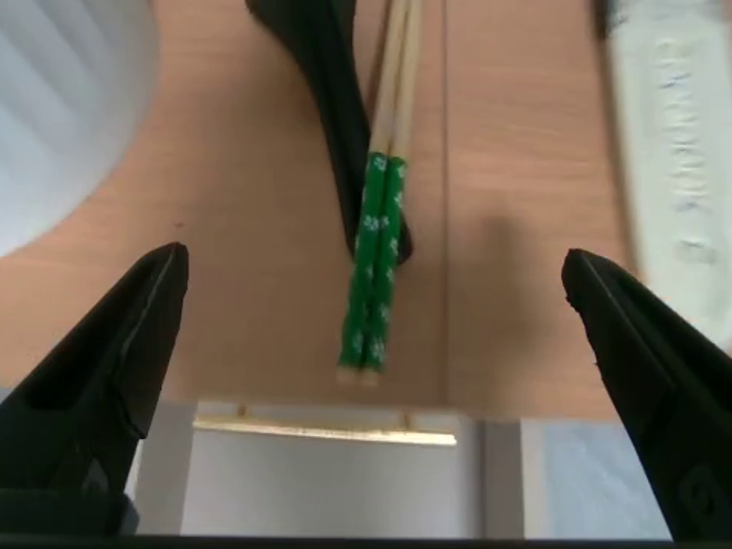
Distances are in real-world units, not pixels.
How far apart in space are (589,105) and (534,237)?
62 mm

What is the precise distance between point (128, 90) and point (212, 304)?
84 millimetres

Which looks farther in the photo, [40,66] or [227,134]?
[227,134]

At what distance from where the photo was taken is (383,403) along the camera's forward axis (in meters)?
0.170

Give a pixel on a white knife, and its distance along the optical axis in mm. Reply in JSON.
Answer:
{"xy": [687, 153], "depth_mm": 187}

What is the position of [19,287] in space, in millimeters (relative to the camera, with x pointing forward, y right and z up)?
(171, -123, -5)

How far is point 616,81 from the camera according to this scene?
0.198 meters

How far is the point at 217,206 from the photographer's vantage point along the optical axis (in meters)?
0.184

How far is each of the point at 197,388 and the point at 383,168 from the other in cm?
10.0

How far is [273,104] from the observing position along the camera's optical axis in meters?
0.197

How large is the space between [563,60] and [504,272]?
9.8 cm

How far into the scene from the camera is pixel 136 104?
0.183 metres

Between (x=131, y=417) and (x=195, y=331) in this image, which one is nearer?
(x=131, y=417)

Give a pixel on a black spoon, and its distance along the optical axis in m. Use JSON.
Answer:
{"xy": [327, 92], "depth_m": 0.182}

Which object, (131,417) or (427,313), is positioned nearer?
(131,417)

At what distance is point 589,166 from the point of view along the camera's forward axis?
0.196 meters

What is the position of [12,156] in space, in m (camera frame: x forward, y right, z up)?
(0.140, -0.103, 0.035)

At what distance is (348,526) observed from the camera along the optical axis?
0.507 meters

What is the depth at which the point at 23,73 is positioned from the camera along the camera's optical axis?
13.2 centimetres
